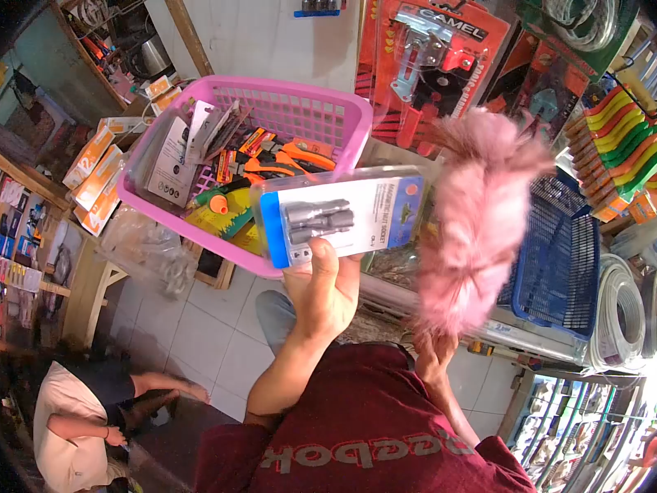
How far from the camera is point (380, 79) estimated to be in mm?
235

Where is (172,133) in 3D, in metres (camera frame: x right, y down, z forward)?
(-0.282, -0.203, 0.355)

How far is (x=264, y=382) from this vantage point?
29.2 cm

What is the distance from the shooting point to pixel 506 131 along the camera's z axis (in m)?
0.129

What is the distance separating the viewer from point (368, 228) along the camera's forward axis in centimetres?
20.0

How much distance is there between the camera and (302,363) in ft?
0.837

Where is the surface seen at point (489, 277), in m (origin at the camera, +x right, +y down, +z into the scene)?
(0.151, 0.029, 0.200)

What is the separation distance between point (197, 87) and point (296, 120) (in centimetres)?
23.3

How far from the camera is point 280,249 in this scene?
0.606 ft

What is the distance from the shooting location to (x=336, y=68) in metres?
0.470

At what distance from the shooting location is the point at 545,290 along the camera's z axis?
381 mm

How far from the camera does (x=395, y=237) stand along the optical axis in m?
0.212

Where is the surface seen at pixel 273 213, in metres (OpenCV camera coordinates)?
(-0.037, -0.023, 0.167)
